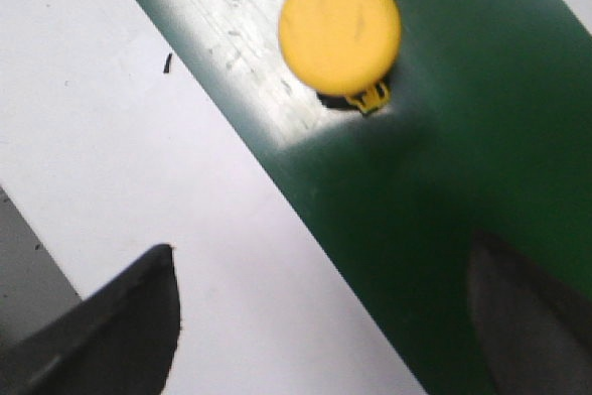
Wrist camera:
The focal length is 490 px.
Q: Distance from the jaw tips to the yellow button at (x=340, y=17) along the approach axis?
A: Estimated 62 mm.
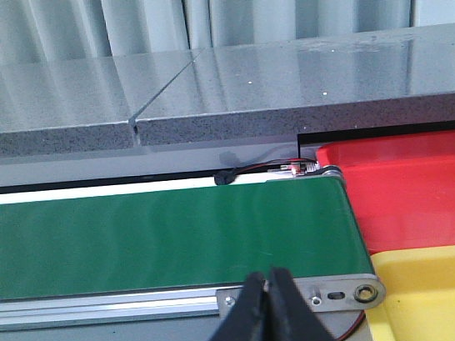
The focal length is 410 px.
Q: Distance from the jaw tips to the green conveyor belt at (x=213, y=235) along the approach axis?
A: Estimated 209 mm.
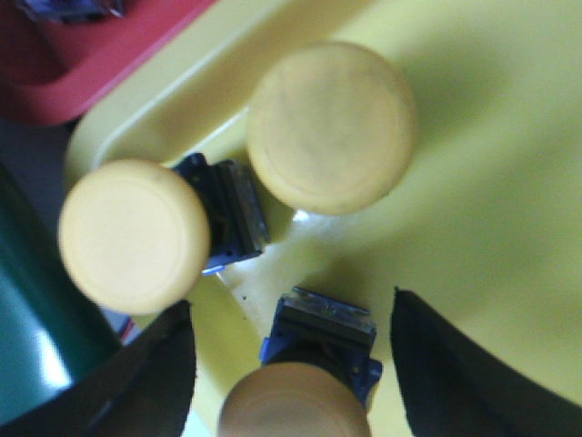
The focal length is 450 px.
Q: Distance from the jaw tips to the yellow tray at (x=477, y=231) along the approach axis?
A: Estimated 58 mm.
